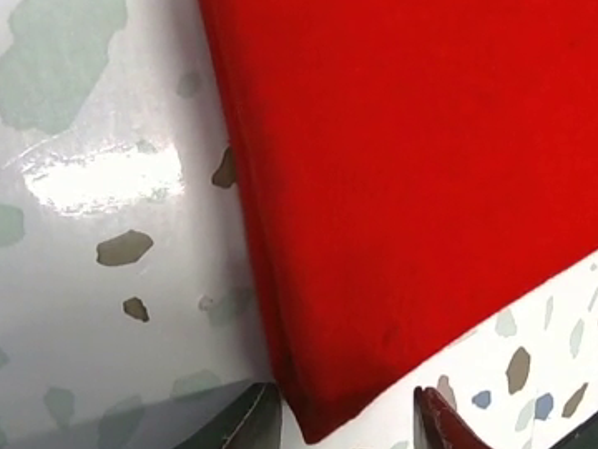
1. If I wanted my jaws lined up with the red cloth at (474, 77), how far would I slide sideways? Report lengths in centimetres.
Right by 3.1 cm
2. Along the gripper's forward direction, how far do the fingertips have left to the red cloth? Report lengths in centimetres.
About 5.9 cm
